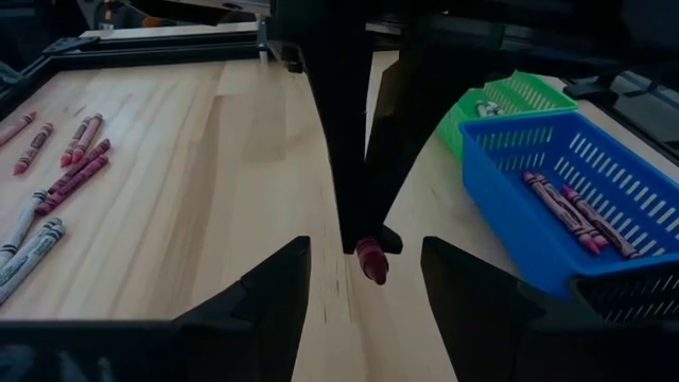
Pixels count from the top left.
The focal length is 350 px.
[INFO] tool tip to the maroon crayon located at <55, 200>: 32.3 cm
[INFO] required lateral move for the blue tray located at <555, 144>: Right
[INFO] the magenta crayon located at <571, 223> forward distance from tips along the gripper's axis: 14.9 cm
